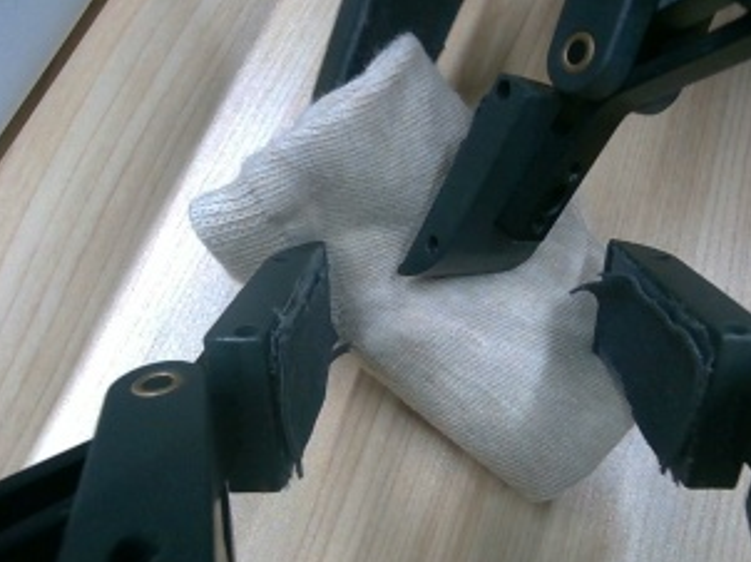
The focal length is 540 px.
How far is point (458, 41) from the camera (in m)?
0.148
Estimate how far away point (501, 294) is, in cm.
10.6
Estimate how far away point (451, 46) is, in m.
0.148
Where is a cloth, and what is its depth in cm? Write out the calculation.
Location: (473, 344)
Opposite edges: (295, 127), (601, 457)
Span in pixels = √((601 - 295)² + (457 - 127)²) = 450 px
Actual span ≈ 8.1 cm
Depth = focal length · actual span / span in pixels = 540 · 8.1 / 450 = 9.7 cm
